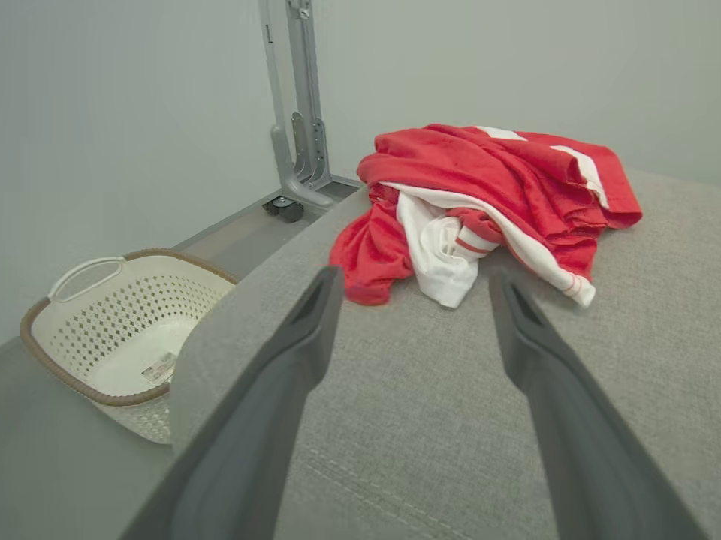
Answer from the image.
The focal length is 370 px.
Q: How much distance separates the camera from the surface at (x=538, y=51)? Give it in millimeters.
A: About 657 mm.
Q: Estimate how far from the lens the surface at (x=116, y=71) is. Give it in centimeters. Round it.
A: About 62 cm.
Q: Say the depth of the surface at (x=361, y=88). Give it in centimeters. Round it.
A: About 91 cm.
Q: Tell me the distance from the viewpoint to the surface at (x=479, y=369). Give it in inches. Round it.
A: About 9 in.
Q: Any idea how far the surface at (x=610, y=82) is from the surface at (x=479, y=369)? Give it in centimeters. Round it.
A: About 69 cm.
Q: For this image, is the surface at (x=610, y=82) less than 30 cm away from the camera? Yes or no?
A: No.
